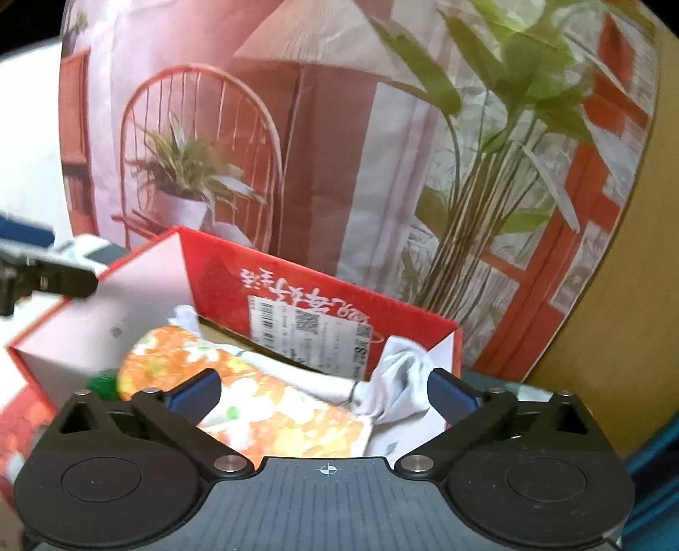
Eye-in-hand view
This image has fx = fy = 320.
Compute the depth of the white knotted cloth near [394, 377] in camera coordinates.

228 millimeters

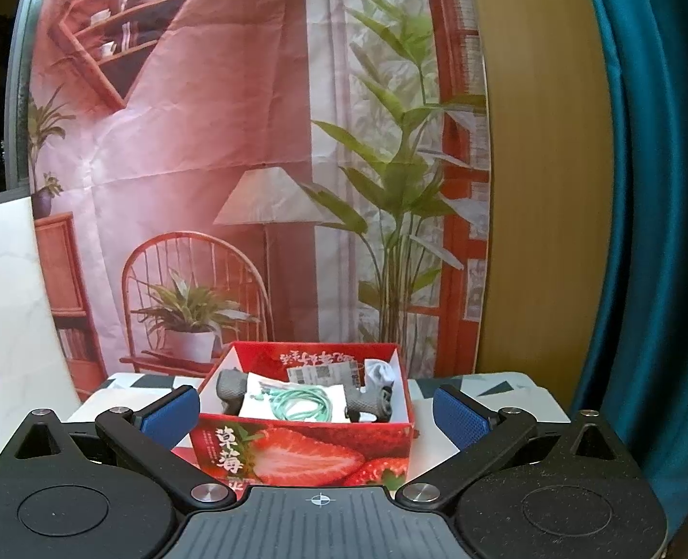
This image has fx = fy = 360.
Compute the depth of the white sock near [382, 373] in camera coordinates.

578 millimeters

